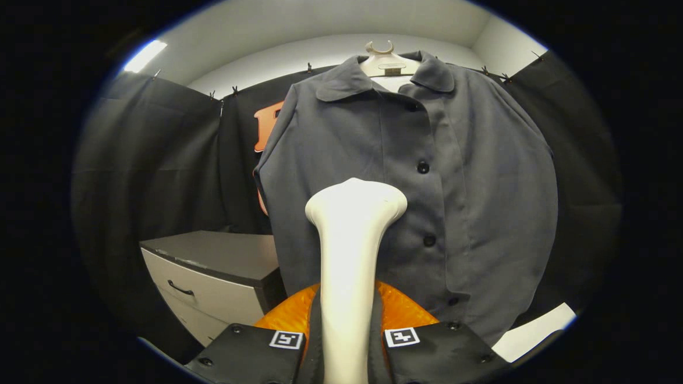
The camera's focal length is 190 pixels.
1. Guess how far point (459, 120) is from the lens. [millimeters]
216 millimetres
2. How far is point (226, 106) from me, looking through this camera? [millimeters]
1103 millimetres
3. camera to point (243, 109) distance pls
[millimeters]
1069 millimetres
4. Is point (418, 187) less than 400 millimetres out from the lens?
yep
5. Estimate the distance from the camera to point (342, 150). [millimeters]
253 millimetres
